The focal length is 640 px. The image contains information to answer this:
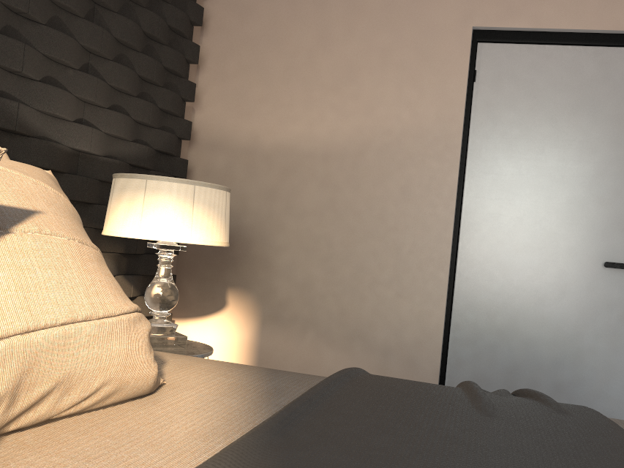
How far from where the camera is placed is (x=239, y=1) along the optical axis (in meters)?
3.57

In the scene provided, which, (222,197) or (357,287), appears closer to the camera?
(222,197)

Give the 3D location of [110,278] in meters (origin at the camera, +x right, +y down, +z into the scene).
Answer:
(-0.32, 0.07, 1.07)

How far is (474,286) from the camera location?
317 centimetres

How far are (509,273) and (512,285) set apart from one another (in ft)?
0.21

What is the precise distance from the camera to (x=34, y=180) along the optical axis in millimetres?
1103

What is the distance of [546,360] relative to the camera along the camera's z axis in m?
3.04

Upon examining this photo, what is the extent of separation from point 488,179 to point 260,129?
1.23m

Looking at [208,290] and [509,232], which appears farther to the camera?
[208,290]

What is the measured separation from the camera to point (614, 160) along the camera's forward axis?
9.82ft

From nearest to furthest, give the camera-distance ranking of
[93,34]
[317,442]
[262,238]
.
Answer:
[317,442] → [93,34] → [262,238]

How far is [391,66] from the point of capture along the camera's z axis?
3297 millimetres

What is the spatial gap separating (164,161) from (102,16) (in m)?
0.77

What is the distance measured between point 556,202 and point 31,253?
105 inches

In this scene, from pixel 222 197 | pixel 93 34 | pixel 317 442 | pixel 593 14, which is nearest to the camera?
pixel 317 442

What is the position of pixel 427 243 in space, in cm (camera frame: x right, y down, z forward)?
(58, 5, 320)

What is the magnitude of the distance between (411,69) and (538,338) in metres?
1.49

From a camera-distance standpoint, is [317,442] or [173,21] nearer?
[317,442]

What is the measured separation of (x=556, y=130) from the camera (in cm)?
308

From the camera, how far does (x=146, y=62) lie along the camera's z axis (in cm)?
300

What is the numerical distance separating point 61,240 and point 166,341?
4.99 feet

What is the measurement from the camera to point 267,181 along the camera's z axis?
11.4 ft

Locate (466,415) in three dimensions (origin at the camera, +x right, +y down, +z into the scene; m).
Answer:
(0.28, 0.33, 1.13)
